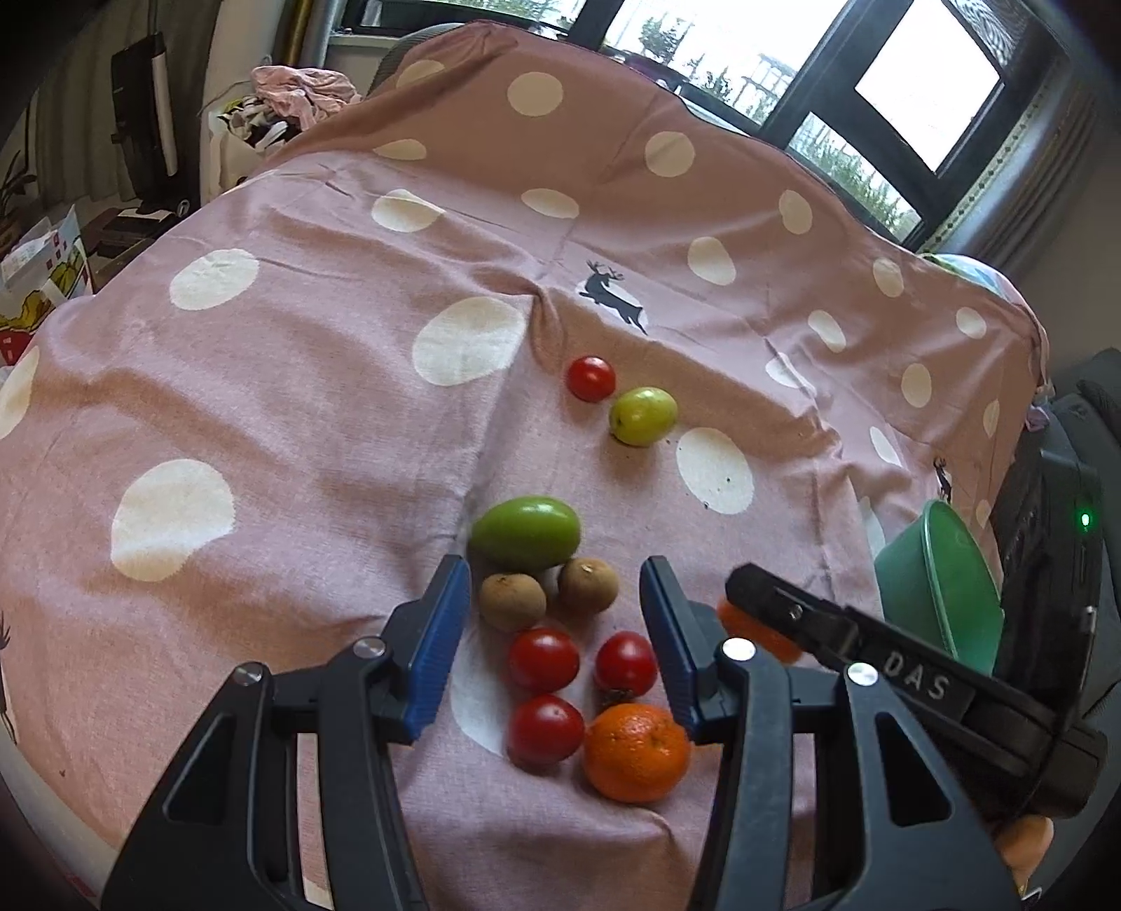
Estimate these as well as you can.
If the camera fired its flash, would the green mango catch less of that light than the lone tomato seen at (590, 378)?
No.
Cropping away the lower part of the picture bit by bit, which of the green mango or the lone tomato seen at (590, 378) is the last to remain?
The lone tomato.
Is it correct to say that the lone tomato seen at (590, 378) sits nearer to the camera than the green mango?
No.
